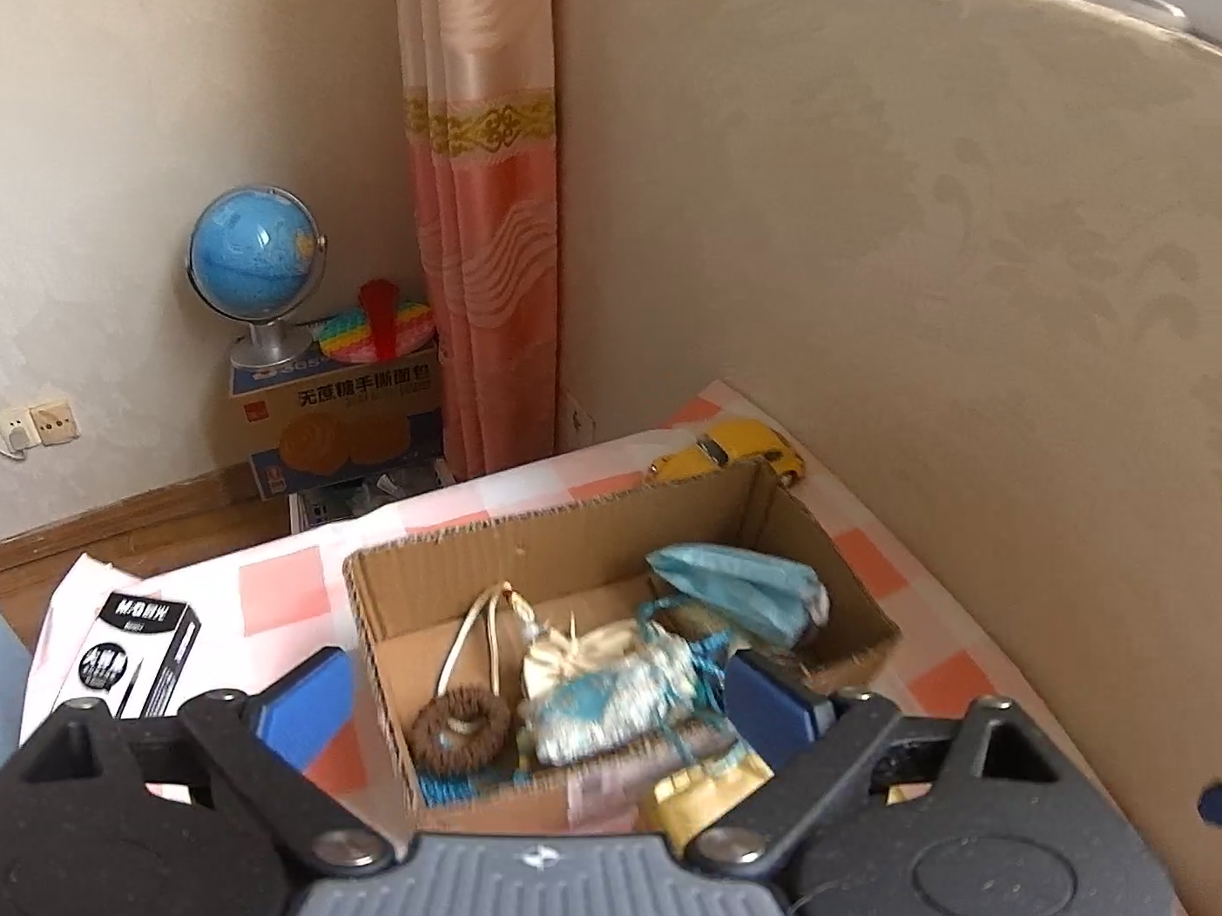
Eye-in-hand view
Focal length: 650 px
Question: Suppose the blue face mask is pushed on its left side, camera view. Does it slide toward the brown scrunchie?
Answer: no

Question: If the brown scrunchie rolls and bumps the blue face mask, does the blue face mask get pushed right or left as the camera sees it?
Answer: right

